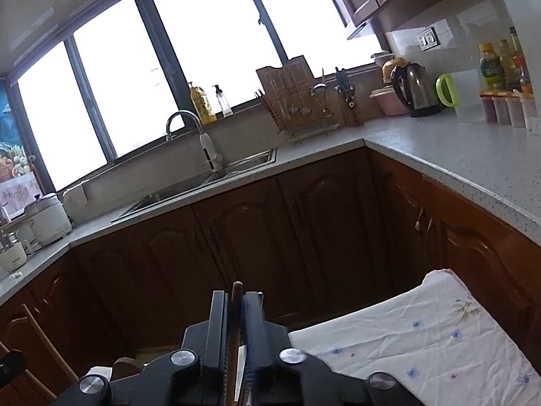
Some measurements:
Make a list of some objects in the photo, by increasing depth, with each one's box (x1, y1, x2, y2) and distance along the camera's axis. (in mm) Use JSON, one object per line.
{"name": "electric kettle", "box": [391, 63, 443, 118], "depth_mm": 954}
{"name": "pink plastic container", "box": [370, 86, 410, 116], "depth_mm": 1174}
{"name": "silver faucet", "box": [166, 110, 223, 172], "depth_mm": 1509}
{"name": "condiment bottle", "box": [189, 82, 216, 124], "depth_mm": 1552}

